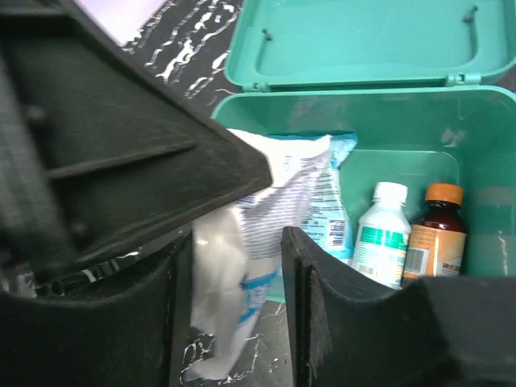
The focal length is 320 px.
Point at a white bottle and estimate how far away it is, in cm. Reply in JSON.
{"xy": [384, 230], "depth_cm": 27.7}
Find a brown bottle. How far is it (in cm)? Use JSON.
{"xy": [438, 237], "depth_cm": 26.3}
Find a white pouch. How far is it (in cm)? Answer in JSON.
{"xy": [237, 238], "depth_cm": 12.3}
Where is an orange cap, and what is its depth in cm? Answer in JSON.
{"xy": [439, 191], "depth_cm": 27.8}
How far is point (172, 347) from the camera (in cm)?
10.0
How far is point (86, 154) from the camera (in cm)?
8.6
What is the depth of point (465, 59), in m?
0.23
